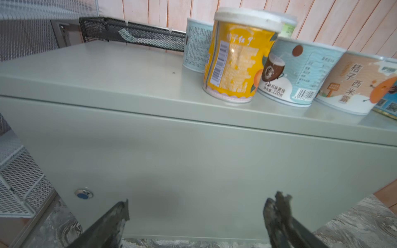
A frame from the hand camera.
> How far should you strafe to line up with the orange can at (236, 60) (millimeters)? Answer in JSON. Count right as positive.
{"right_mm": 41}
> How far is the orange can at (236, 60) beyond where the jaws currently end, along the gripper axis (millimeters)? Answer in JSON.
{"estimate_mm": 82}
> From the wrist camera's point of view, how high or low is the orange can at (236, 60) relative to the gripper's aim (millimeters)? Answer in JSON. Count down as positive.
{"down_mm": -82}
